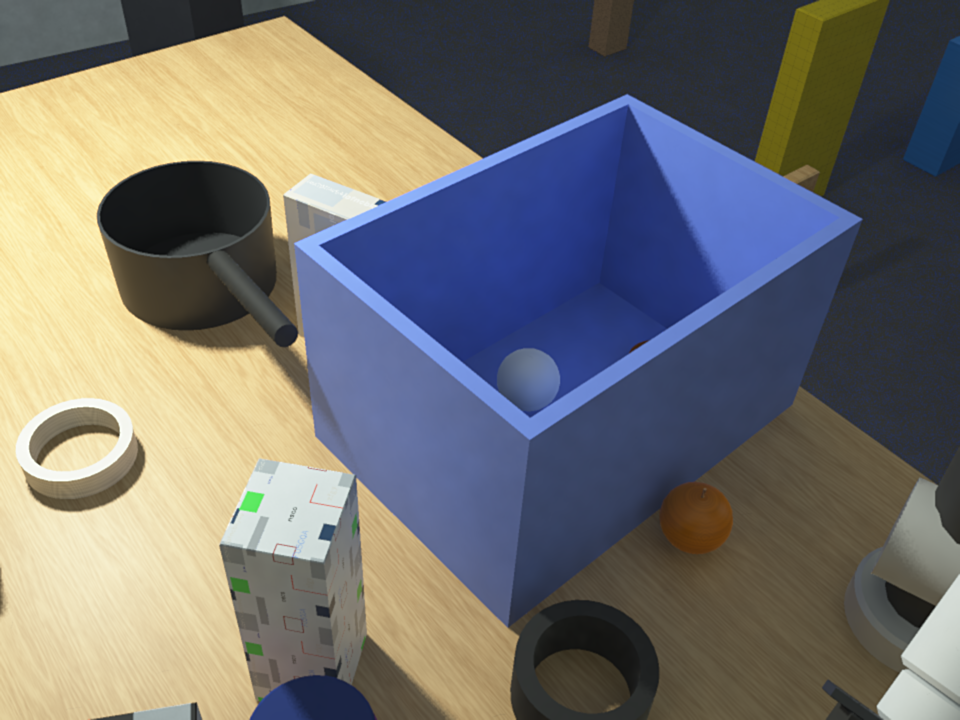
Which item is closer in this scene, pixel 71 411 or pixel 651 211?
pixel 71 411

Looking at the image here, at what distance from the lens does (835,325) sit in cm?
235.6

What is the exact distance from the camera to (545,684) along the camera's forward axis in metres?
0.733

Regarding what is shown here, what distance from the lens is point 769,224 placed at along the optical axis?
865 mm

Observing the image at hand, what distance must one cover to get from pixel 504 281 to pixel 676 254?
17.3 centimetres

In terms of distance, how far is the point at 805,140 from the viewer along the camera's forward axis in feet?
8.222

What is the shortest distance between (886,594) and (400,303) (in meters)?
0.459

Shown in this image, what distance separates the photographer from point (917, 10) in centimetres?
370.5

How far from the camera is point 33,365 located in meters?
0.952

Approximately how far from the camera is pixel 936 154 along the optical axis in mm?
2824

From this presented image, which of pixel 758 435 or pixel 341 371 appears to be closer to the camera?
pixel 341 371

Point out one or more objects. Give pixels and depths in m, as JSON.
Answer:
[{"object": "box", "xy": [296, 574], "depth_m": 0.589}]

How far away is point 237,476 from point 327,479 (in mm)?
270

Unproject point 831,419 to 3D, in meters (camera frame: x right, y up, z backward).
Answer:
(0.338, -0.057, -0.946)

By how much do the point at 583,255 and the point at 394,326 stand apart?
386 mm

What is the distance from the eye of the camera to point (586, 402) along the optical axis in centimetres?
64.1

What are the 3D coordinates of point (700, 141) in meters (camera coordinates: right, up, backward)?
(0.199, 0.197, -0.885)

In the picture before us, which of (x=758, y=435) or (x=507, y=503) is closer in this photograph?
(x=507, y=503)
